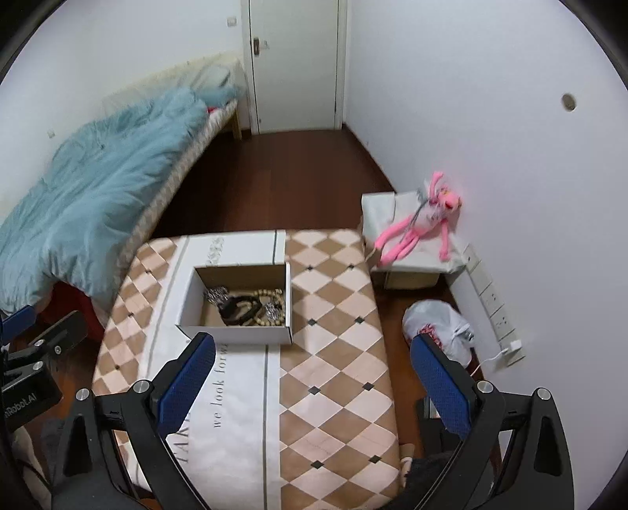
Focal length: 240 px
Question: Depth-wise, which is further back, the point at (333, 305) or the point at (302, 109)?
Answer: the point at (302, 109)

Question: distance camera the point at (201, 161)
Answer: 1.79 m

Question: Distance of the point at (266, 129) from the lens?
Answer: 2.14 m

Question: Which object lies further away from the lens, the point at (284, 84) or the point at (108, 225)?
Answer: the point at (284, 84)

